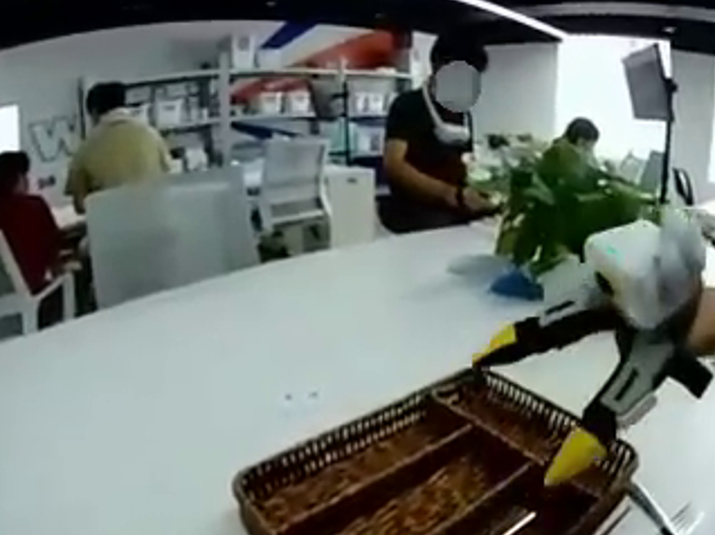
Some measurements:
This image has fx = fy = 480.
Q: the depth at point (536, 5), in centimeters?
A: About 458.0 centimetres
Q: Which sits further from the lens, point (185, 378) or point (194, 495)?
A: Point (185, 378)
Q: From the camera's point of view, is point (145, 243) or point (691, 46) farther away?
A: Point (691, 46)
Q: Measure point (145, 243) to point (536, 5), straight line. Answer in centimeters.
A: About 519.4 centimetres
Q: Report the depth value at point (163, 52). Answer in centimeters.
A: About 400.5 centimetres
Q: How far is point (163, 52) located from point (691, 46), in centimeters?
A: About 505.6 centimetres
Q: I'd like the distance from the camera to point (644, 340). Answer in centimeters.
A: About 26.8 centimetres
